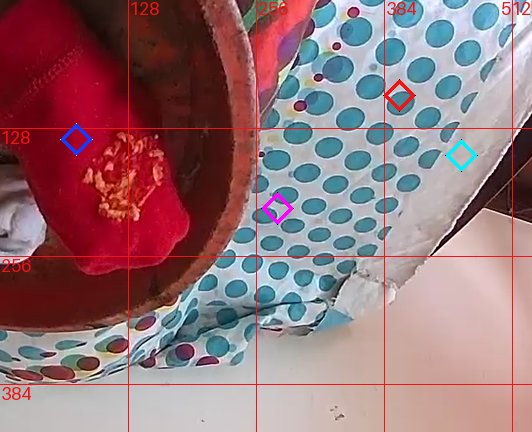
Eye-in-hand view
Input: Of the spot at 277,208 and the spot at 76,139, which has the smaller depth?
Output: The spot at 76,139.
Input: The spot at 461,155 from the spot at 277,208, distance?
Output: About 7.2 inches.
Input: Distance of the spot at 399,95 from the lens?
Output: About 15.1 inches.
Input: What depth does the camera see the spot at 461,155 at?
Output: About 17.4 inches.
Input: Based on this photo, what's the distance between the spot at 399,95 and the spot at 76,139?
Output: About 11.8 inches.
